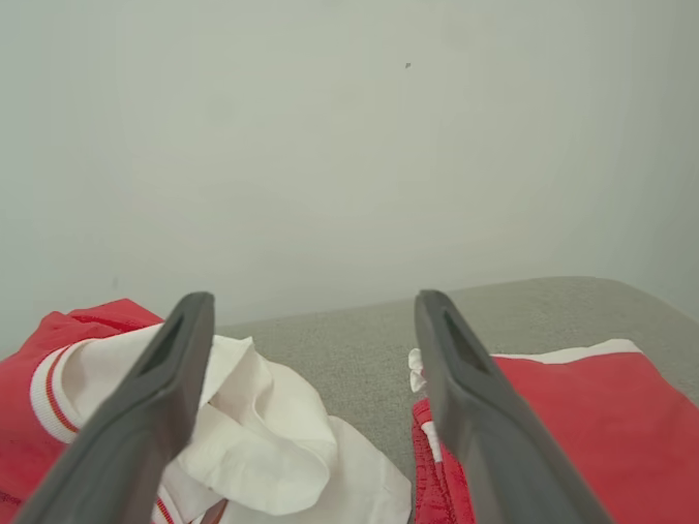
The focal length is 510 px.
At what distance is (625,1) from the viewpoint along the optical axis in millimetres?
543

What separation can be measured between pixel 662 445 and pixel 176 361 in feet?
0.829

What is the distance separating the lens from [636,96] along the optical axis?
582mm

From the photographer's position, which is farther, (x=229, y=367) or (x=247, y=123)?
(x=247, y=123)

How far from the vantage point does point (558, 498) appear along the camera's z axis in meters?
0.065

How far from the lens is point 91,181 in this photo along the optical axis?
0.542 meters

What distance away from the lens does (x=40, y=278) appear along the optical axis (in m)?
0.576

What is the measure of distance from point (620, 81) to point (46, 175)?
2.111ft

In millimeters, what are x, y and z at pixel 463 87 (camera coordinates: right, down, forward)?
(122, -190, 552)

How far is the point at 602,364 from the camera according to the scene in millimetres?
294

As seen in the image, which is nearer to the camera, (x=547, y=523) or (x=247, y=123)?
(x=547, y=523)

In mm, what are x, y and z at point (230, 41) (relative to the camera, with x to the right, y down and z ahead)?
(-123, -225, 509)

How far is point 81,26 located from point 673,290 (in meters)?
0.774

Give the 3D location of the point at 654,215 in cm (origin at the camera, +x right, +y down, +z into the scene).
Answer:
(37.4, -5.8, 64.0)

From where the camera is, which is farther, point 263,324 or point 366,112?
point 366,112

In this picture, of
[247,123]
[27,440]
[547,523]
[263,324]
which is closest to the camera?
[547,523]

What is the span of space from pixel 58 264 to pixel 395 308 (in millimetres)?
395

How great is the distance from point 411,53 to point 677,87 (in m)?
0.314

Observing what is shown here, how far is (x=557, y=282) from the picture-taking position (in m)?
0.490

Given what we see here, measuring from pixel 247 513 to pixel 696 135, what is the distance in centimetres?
65.2

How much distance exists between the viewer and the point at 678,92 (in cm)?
58.7

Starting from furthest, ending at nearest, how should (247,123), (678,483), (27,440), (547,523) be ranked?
1. (247,123)
2. (678,483)
3. (27,440)
4. (547,523)

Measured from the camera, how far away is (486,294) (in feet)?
1.547
